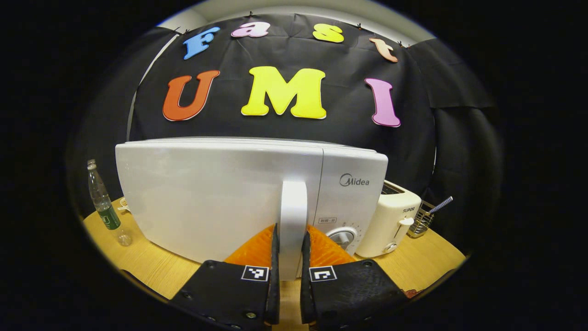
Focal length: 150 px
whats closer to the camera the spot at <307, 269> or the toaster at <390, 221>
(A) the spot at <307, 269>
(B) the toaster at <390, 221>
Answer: (A)
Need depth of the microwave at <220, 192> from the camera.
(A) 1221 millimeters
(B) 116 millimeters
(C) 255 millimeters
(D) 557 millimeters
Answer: (B)
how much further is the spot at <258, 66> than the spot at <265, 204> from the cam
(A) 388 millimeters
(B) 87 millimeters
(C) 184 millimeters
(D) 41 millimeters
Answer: (A)
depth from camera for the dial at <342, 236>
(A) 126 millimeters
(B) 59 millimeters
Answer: (A)
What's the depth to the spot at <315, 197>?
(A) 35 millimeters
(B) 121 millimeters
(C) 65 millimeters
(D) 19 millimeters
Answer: (B)
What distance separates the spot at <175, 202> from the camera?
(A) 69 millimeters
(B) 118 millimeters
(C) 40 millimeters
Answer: (B)
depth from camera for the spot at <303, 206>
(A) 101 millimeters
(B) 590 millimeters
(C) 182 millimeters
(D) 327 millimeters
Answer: (A)
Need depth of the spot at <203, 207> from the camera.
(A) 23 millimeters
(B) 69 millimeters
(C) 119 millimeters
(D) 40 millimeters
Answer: (C)
